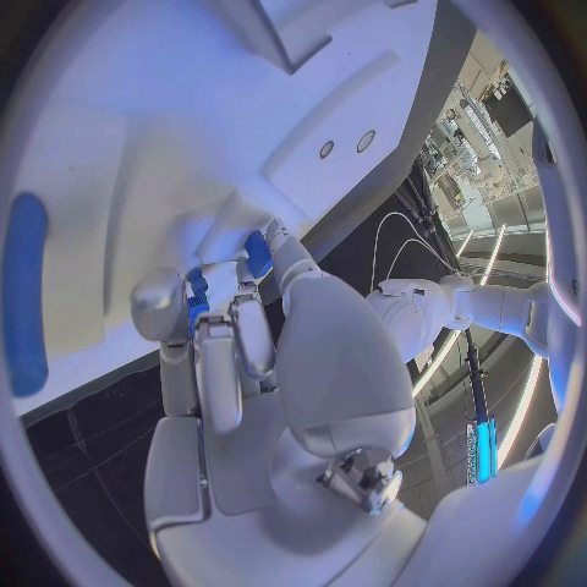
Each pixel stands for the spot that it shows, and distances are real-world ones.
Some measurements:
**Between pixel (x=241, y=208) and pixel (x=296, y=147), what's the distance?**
1.8 inches.

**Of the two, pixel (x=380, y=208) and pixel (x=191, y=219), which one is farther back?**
Pixel (x=380, y=208).

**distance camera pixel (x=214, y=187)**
3.0 inches.

